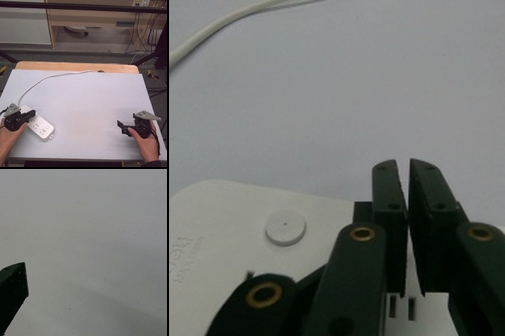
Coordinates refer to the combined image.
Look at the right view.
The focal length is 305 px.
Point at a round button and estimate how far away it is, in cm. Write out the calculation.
Location: (286, 229)
Edges: (266, 228), (305, 228)
Size in the image = 305 − 266 = 39 px
Physical size ≈ 1.4 cm
Distance = focal length × physical size ÷ size in the image = 305 × 1.4 ÷ 39 = 10.9 cm
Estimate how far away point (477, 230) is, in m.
0.07
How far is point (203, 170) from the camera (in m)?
0.16
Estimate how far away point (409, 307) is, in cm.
10.1
